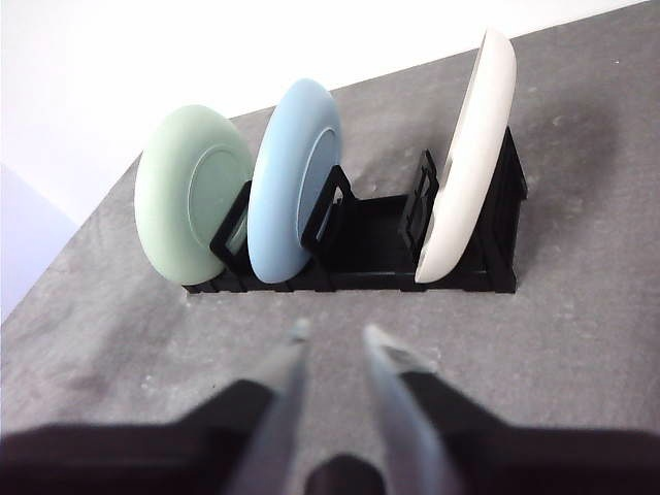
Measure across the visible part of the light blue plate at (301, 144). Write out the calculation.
Physical size ≈ 18.2 cm
Opposite edges: (261, 279), (321, 85)
Size in the image = √((321 - 261)² + (279 - 85)²) = 203 px
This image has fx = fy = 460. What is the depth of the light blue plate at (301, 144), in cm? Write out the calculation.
Distance = focal length · physical size / size in the image = 460 · 18.2 / 203 = 41.2 cm
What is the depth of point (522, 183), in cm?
43.7
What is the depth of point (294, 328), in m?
0.475
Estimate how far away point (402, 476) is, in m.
0.096
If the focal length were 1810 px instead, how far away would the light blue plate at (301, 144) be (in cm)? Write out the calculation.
Distance = focal length · physical size / size in the image = 1810 · 18.2 / 203 = 162.3 cm
